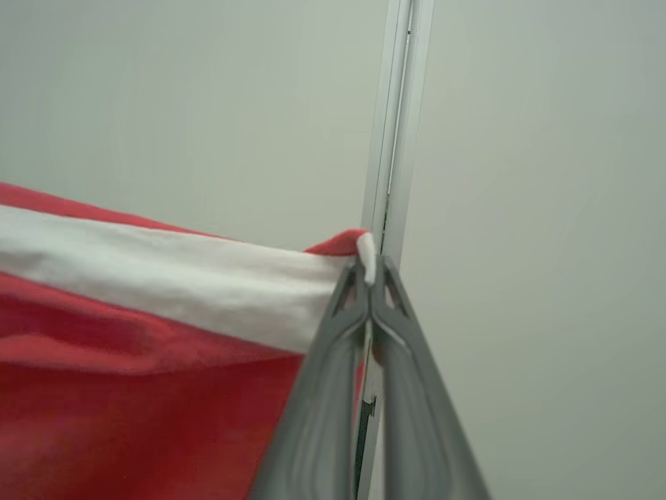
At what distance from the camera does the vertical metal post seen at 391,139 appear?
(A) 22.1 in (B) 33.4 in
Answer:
A
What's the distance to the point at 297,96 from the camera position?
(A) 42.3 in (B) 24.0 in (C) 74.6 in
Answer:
B
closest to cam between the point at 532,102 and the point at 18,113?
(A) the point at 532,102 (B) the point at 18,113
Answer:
A
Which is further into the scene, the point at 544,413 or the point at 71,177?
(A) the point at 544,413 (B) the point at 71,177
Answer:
B
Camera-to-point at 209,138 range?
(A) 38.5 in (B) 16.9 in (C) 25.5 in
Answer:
C
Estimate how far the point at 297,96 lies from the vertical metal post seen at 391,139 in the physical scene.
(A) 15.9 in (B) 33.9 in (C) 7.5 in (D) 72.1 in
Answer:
C
